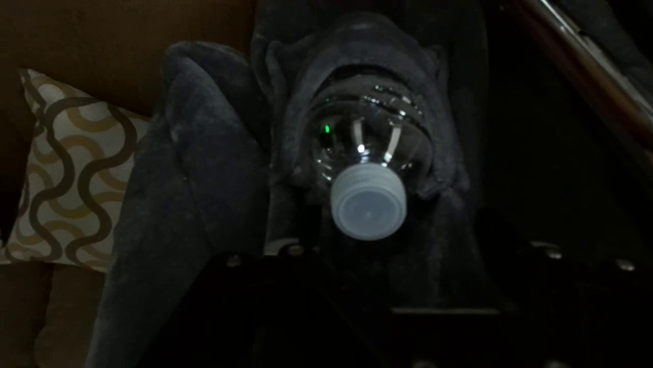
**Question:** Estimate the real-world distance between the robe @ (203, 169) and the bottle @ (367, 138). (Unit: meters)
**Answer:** Around 0.090 meters.

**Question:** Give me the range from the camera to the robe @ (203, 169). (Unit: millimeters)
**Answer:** Maybe 194 millimeters.

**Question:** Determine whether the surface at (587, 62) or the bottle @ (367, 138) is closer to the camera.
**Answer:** The bottle @ (367, 138) is nearer.

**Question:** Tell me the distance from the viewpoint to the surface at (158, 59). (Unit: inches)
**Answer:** 28.5 inches, roughly.

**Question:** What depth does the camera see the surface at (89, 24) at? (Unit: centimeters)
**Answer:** Roughly 67.5 centimeters.

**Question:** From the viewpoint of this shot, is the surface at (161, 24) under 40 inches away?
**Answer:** yes

